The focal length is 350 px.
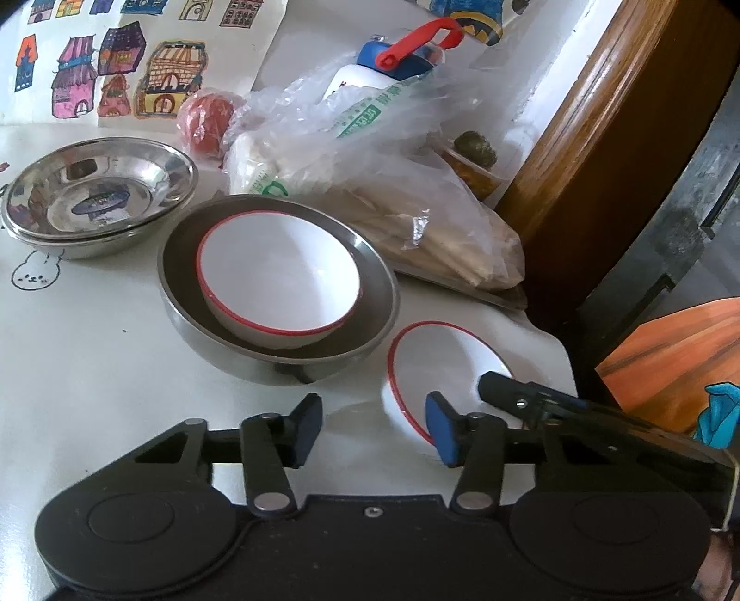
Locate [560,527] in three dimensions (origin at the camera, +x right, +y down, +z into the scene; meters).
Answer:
(0.033, 0.037, 0.046)

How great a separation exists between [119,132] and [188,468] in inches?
16.88

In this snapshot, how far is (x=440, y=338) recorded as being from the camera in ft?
0.683

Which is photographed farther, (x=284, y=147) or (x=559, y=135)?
(x=559, y=135)

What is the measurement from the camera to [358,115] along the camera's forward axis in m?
0.217

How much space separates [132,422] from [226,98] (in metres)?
0.310

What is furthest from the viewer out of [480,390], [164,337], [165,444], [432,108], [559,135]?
[559,135]

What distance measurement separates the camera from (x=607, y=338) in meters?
0.507

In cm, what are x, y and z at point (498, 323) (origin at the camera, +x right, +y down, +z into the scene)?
(11.4, 0.6, 29.9)

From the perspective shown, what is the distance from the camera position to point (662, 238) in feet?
1.317

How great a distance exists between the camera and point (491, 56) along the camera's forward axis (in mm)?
340

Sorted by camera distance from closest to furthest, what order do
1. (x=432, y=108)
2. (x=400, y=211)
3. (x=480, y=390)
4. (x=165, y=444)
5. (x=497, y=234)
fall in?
1. (x=165, y=444)
2. (x=480, y=390)
3. (x=432, y=108)
4. (x=400, y=211)
5. (x=497, y=234)

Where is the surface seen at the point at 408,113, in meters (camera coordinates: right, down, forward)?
(0.025, -0.148, 0.219)

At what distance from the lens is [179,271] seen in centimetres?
14.4

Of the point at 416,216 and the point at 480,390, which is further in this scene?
the point at 416,216

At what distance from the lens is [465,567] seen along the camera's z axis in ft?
0.137

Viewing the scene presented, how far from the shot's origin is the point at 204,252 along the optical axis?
0.527ft

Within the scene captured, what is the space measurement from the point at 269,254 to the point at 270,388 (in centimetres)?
7.5

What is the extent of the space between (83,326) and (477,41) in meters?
0.501

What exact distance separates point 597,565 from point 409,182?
0.874 ft

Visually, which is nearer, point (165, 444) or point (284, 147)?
point (165, 444)

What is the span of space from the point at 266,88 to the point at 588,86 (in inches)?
15.12

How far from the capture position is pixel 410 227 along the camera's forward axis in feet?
0.871
